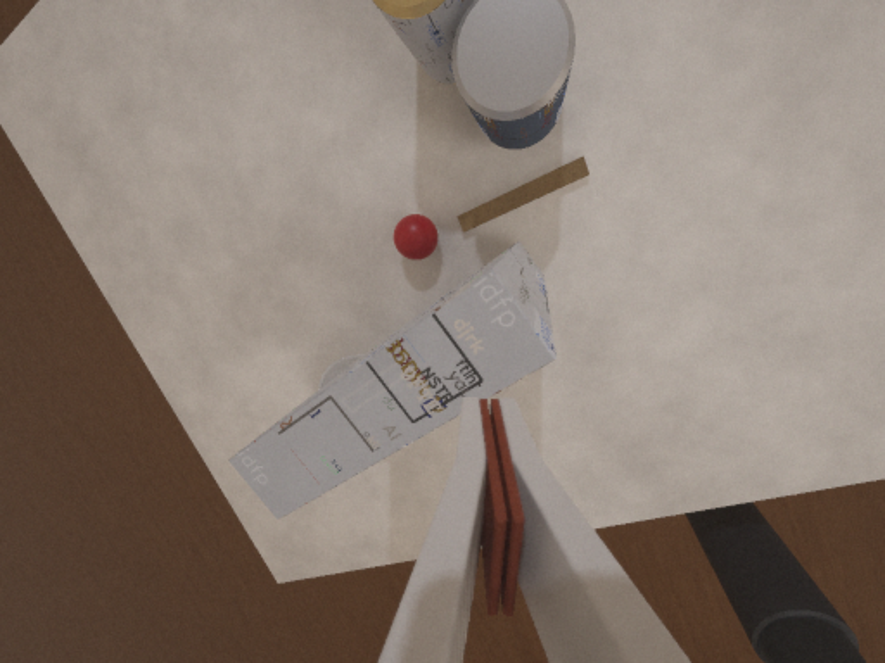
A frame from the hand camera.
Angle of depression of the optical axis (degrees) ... 69
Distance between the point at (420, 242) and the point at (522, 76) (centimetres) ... 15.1
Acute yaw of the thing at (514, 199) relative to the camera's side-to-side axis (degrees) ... 24
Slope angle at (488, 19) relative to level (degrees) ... 0
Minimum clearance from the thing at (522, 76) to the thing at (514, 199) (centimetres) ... 2.7
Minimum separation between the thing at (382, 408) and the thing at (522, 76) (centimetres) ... 7.9
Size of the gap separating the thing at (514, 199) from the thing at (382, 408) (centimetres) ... 2.8
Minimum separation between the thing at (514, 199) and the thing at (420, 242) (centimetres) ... 2.2
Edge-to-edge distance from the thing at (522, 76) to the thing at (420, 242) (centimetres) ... 8.6
